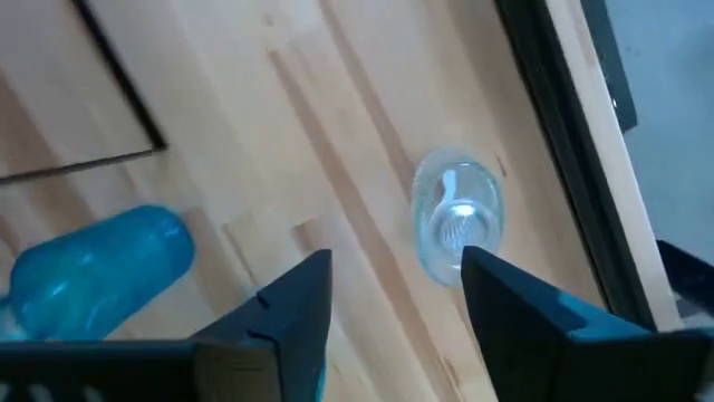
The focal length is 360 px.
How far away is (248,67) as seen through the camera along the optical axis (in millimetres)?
240

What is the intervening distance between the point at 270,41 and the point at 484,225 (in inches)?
6.94

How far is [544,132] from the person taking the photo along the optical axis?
0.765ft

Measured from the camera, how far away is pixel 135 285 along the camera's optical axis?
0.21m

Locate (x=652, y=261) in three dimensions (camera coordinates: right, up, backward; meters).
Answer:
(0.192, -0.040, -0.240)

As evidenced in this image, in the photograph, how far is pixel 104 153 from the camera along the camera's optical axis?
26.4cm

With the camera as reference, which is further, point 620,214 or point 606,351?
point 620,214

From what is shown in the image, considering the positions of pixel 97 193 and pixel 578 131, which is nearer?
pixel 578 131

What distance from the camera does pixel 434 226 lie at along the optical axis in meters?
0.18

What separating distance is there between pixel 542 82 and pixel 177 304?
1.019ft

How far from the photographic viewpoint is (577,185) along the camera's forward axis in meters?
0.23

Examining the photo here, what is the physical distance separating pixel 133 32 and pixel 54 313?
0.18 m

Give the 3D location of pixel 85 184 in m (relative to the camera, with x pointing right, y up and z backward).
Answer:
(-0.211, 0.013, -0.271)

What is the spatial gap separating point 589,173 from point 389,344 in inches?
7.31

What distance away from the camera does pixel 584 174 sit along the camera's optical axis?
0.23 meters

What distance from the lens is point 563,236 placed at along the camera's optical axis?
0.815 feet

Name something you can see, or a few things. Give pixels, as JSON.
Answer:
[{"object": "clear vase", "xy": [456, 223]}]

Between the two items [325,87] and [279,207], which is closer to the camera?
[325,87]
